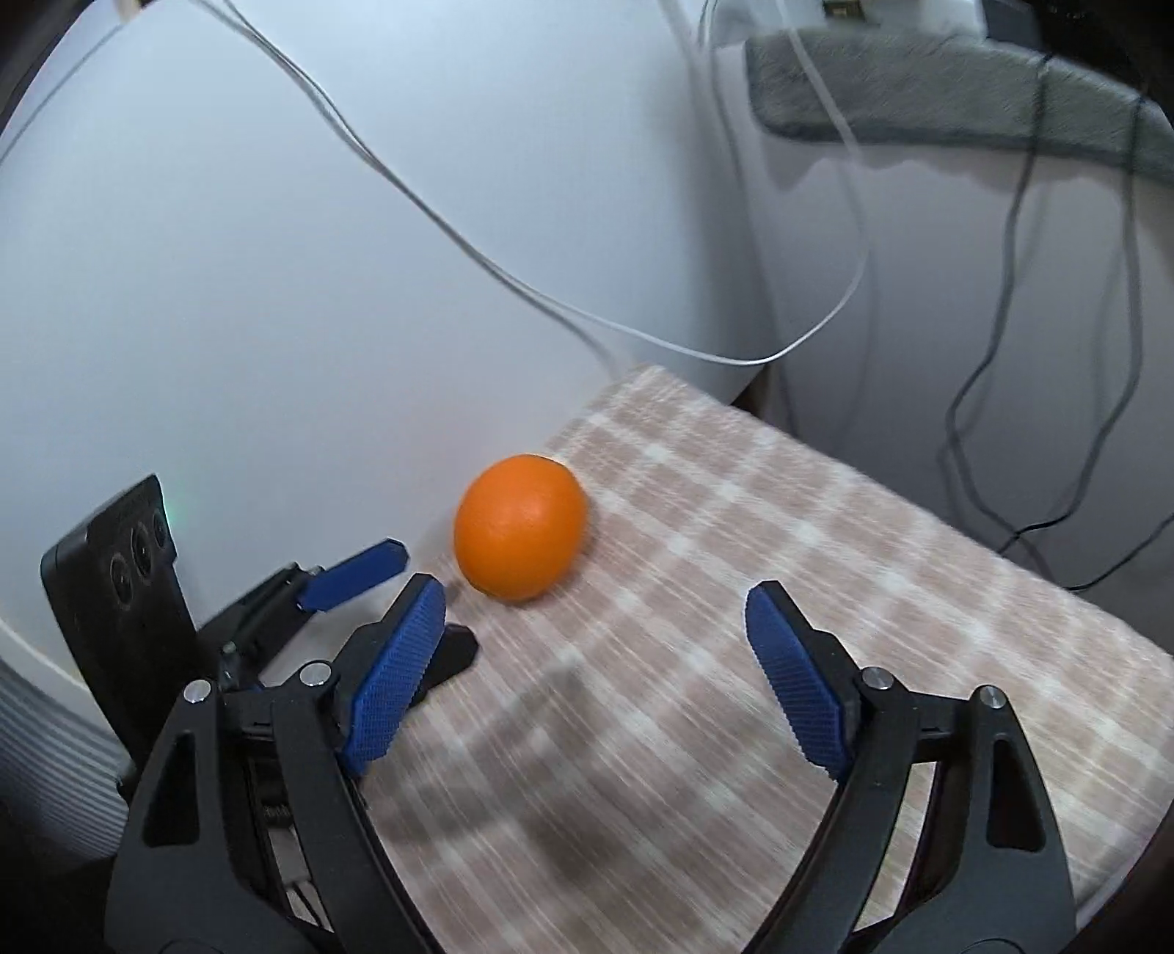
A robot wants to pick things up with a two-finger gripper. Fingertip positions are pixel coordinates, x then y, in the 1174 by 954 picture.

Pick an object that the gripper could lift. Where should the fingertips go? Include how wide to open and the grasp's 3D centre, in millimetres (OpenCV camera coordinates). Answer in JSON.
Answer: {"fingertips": [[473, 605], [577, 467]], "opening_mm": 89, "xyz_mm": [-32, 35, 222]}

